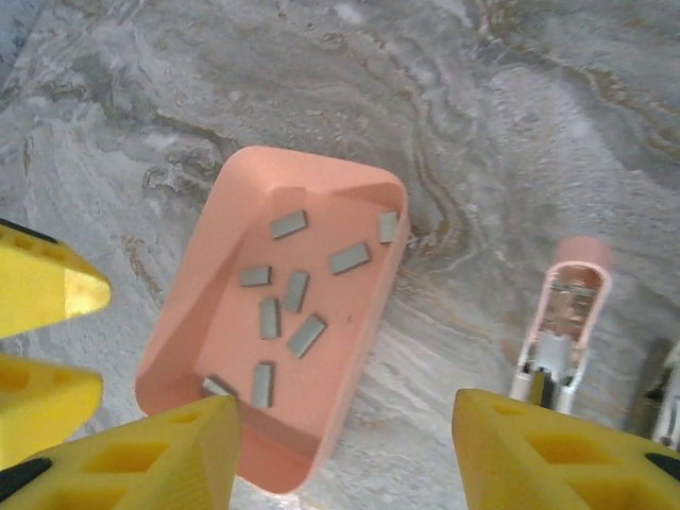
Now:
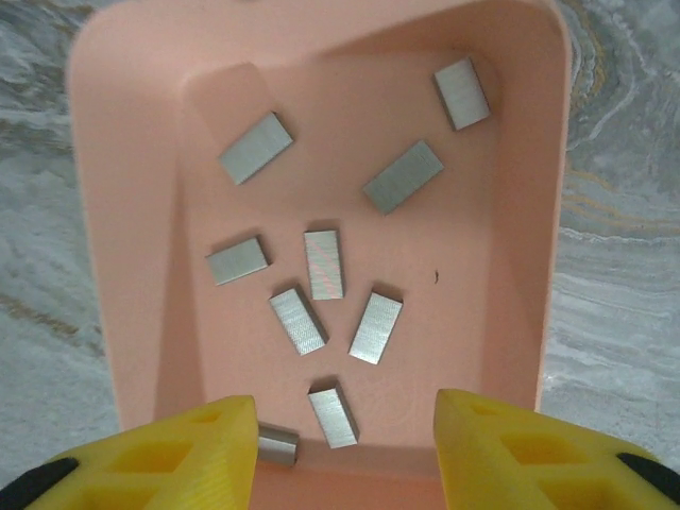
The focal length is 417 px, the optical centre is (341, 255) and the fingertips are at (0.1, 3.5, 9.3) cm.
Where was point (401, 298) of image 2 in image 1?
[326, 324]
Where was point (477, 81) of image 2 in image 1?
[397, 223]
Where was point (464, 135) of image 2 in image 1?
[383, 246]
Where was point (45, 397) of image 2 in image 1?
[121, 324]
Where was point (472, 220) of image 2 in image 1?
[376, 292]
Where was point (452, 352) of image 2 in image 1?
[342, 367]
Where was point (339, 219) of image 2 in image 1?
[311, 271]
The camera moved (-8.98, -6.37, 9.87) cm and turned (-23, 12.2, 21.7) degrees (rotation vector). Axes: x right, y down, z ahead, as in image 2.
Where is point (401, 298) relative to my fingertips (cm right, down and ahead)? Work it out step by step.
Match in image 1: (326, 324)
Lens distortion: small
With the camera's turn undone = (326, 324) rotated by (23, -12.2, -21.7) degrees = (231, 175)
Parallax in x = 231 − 401 = -170 px
Pixels from centre = 231 − 341 = -110 px
Depth = (focal length × move right − pixels from centre × move ahead) / parallax = (417 × (-8.98) − (-110) × 9.87) / (-170) = (-3744.66 − (-1085.7)) / (-170) = -2658.96 / (-170) = 15.6 cm
Right of the camera = (x − centre x) × depth / focal length = (401 − 341) × 15.6 / 417 = 2.2 cm
Down from the camera = (y − centre y) × depth / focal length = (298 − 255) × 15.6 / 417 = 1.6 cm
Offset = (right, down, depth) − fingertips = (2.2, 1.6, 15.6) − (0.1, 3.5, 9.3) = (2.1, -1.9, 6.3) cm
Between the fingers? no
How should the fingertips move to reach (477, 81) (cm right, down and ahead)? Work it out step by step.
Match in image 1: (397, 223)
Lens distortion: small
With the camera's turn undone = (397, 223) rotated by (23, -12.2, -21.7) degrees = (258, 39)
Parallax in x = 258 − 477 = -219 px
Pixels from centre = 258 − 341 = -83 px
Depth = (focal length × move right − pixels from centre × move ahead) / parallax = (417 × (-8.98) − (-83) × 9.87) / (-219) = (-3744.66 − (-819.21)) / (-219) = -2925.45 / (-219) = 13.4 cm
Right of the camera = (x − centre x) × depth / focal length = (477 − 341) × 13.4 / 417 = 4.4 cm
Down from the camera = (y − centre y) × depth / focal length = (81 − 255) × 13.4 / 417 = -5.6 cm
Offset = (right, down, depth) − fingertips = (4.4, -5.6, 13.4) − (0.1, 3.5, 9.3) = (4.3, -9.1, 4.1) cm
Between the fingers? no
